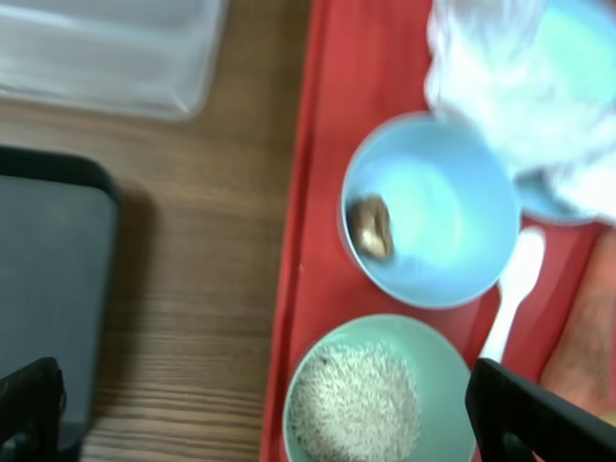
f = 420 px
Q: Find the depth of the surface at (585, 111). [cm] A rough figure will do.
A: 29 cm.
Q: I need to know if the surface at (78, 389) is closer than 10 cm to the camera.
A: No.
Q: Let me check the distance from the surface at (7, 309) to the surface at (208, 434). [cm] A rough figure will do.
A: 15 cm.
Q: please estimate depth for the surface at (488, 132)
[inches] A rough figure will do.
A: 11 in.
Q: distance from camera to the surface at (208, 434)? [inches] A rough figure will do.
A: 10 in.
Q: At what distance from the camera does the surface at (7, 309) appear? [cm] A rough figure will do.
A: 24 cm.
